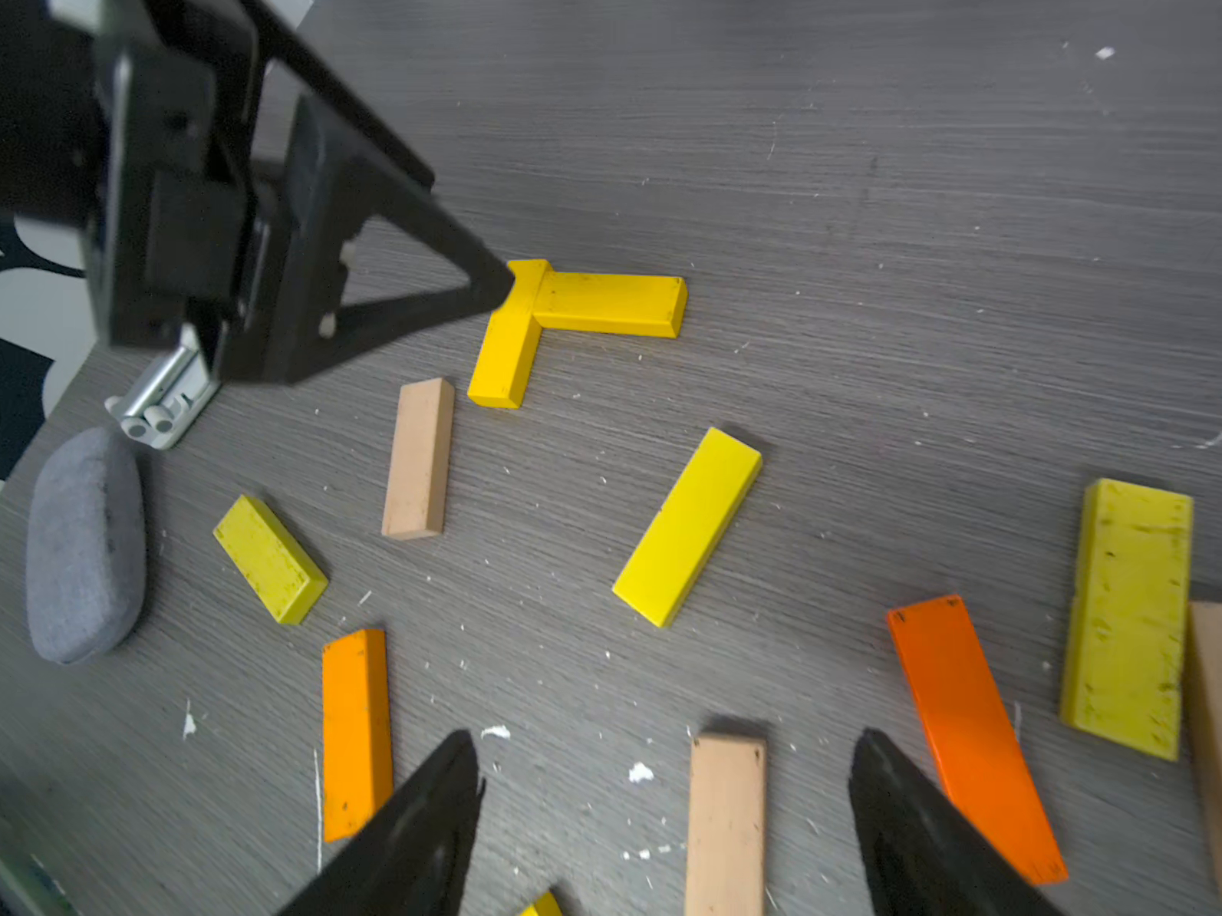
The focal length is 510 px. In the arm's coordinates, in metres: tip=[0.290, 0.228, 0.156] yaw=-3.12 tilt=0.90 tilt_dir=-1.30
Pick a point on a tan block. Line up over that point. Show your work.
Tan block: at (726, 818)
Spot straight below the gripper: (776, 719)
Error right in the image ≈ -0.020 m
Error up in the image ≈ -0.033 m
Image right, in the arm's axes = (cos(yaw), sin(yaw)) = (cos(-3.12), sin(-3.12)) = (-1.000, -0.022)
Image up, in the arm's axes = (-sin(yaw), cos(yaw)) = (0.022, -1.000)
Move = error right × image right + error up × image up = -0.020 × (-1.000, -0.022) + (-0.033) × (0.022, -1.000) = (0.019, 0.033) m
Goal = tip + move = (0.290, 0.228) + (0.019, 0.033) = (0.309, 0.261) m
Length of the move = √(0.019² + 0.033²) = 0.038 m
Already lined up (within 0.02 m)? 0.038 ≥ 0.02, so no
